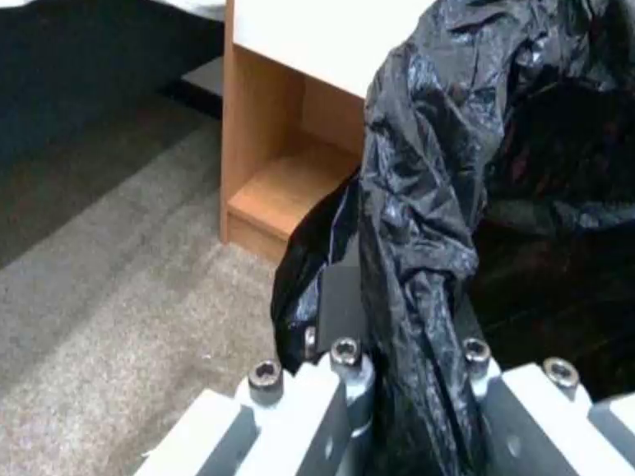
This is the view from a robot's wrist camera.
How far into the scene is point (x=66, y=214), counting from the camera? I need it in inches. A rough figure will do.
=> 28 in.
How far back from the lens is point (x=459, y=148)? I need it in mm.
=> 110 mm.
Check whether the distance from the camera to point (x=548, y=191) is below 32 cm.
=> Yes.
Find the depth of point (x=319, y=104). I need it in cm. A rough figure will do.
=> 90 cm.
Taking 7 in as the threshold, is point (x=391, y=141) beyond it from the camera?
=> No.
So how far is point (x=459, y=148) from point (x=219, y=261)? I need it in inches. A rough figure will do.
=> 25 in.
